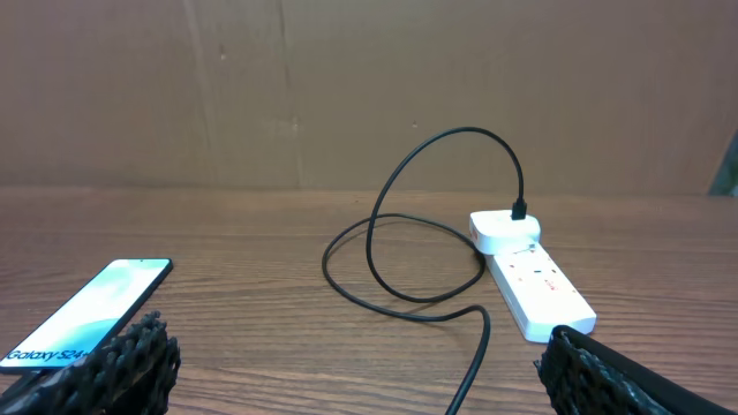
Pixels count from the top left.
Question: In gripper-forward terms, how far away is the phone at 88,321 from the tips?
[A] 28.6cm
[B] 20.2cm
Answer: B

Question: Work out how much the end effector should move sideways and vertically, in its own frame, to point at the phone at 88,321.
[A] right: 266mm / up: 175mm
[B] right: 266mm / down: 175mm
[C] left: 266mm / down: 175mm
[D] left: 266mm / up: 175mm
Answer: C

